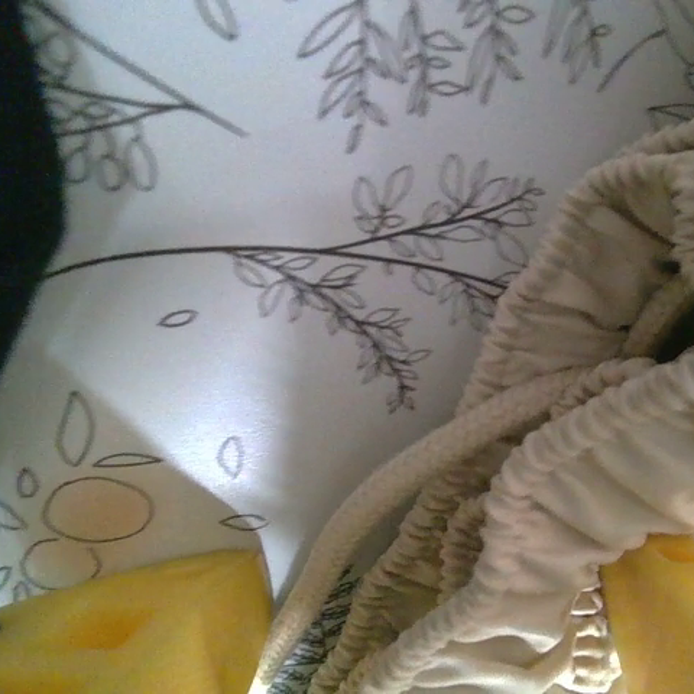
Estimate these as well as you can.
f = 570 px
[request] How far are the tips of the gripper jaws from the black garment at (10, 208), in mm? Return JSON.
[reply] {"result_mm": 75}
